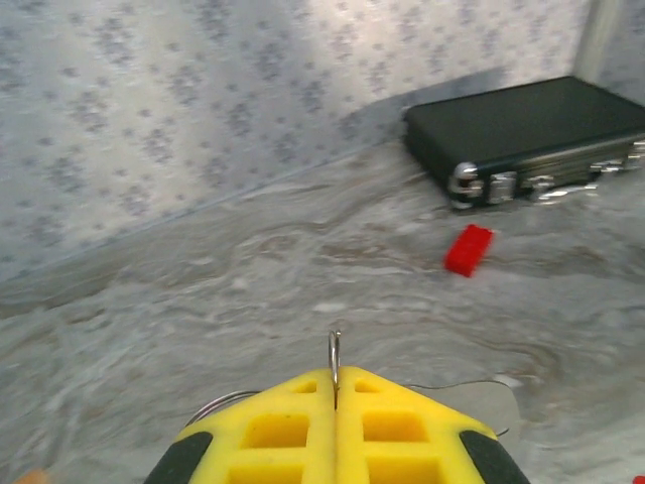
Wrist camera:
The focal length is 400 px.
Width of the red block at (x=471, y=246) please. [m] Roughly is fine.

0.03 meters

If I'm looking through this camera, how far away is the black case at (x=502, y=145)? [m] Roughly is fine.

0.49 meters

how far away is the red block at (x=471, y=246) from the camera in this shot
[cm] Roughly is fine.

43 centimeters

